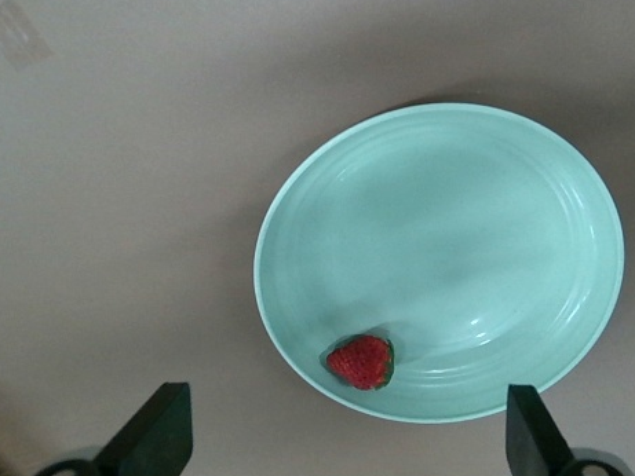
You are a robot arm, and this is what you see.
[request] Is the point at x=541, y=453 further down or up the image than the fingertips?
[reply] down
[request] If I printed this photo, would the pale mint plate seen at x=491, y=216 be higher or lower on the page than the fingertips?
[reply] higher
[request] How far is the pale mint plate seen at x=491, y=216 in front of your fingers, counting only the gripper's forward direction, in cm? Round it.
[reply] 13
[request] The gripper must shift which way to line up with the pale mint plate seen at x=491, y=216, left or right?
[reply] right
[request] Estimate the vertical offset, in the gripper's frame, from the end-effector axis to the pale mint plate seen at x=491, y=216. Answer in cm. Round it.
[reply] up by 4
